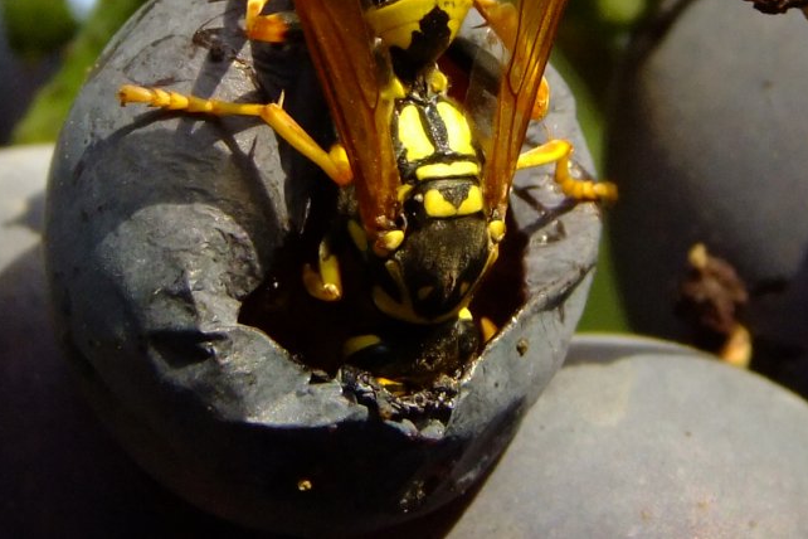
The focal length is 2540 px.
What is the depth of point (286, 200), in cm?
6.7
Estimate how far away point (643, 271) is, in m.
0.085
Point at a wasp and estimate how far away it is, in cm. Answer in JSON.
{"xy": [397, 35], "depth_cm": 7.4}
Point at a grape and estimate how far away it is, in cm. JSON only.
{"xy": [217, 251], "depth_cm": 6.6}
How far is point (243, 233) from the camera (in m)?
0.066
